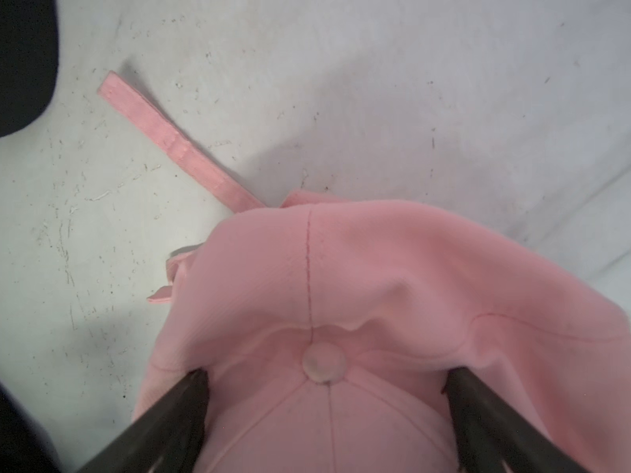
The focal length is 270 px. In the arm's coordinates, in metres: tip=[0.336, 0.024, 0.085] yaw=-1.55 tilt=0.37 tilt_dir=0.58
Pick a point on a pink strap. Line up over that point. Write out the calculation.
Pink strap: at (123, 97)
Spot straight below the gripper: (351, 300)
Offset right in the picture ≈ -0.150 m
Offset up in the picture ≈ 0.118 m
Picture right, in the arm's axes = (cos(yaw), sin(yaw)) = (cos(-1.55), sin(-1.55)) = (0.021, -1.000)
Picture up, in the arm's axes = (-sin(yaw), cos(yaw)) = (1.000, 0.021)
Move = offset right × picture right + offset up × picture up = -0.150 × (0.021, -1.000) + 0.118 × (1.000, 0.021) = (0.115, 0.152) m
Target = tip + move = (0.336, 0.024) + (0.115, 0.152) = (0.451, 0.176) m
Distance to move = √(0.115² + 0.152²) = 0.191 m
Already lined up (within 0.02 m)? 0.191 ≥ 0.02, so no
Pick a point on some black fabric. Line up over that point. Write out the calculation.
Black fabric: at (13, 79)
Spot straight below the gripper: (351, 300)
Offset right in the picture ≈ -0.226 m
Offset up in the picture ≈ 0.131 m
Picture right, in the arm's axes = (cos(yaw), sin(yaw)) = (cos(-1.55), sin(-1.55)) = (0.021, -1.000)
Picture up, in the arm's axes = (-sin(yaw), cos(yaw)) = (1.000, 0.021)
Move = offset right × picture right + offset up × picture up = -0.226 × (0.021, -1.000) + 0.131 × (1.000, 0.021) = (0.126, 0.229) m
Target = tip + move = (0.336, 0.024) + (0.126, 0.229) = (0.462, 0.253) m
Distance to move = √(0.126² + 0.229²) = 0.261 m
Already lined up (within 0.02 m)? 0.261 ≥ 0.02, so no
